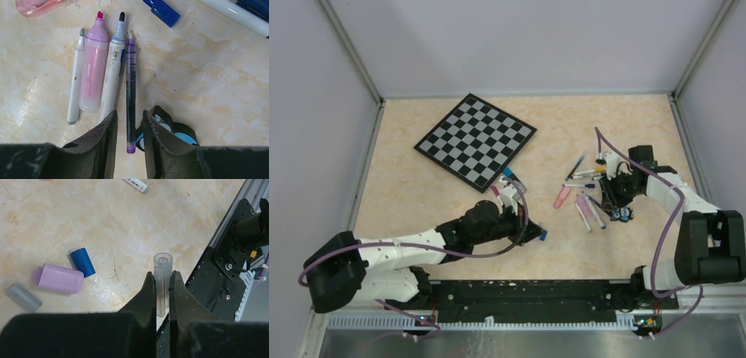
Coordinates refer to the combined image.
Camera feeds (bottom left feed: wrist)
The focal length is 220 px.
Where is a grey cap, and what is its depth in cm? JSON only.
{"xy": [23, 297], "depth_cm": 19.5}
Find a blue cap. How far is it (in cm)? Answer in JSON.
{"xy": [82, 261], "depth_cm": 23.2}
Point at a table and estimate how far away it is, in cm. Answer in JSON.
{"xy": [115, 223], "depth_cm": 28.2}
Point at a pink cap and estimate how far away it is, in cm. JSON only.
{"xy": [59, 277], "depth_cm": 21.0}
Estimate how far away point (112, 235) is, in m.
0.275
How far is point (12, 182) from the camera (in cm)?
21.9
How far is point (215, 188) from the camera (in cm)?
44.0
